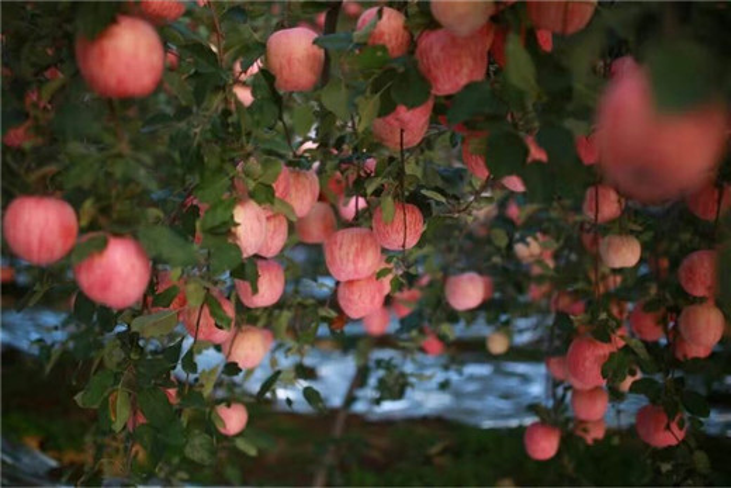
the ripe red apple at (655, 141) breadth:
92 millimetres
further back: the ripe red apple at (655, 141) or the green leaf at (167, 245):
the green leaf
